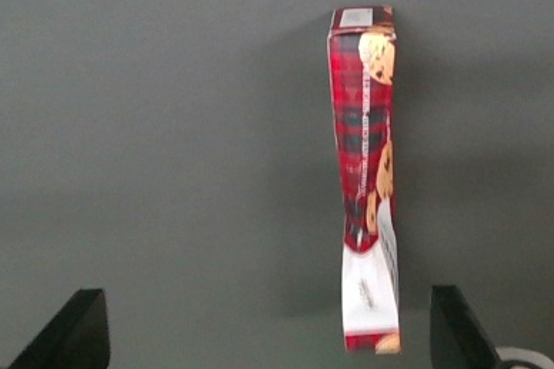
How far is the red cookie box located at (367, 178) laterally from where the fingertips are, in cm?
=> right by 5.1 centimeters
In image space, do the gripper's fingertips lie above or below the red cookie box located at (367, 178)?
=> below
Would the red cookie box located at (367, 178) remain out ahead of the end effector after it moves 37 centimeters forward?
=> no
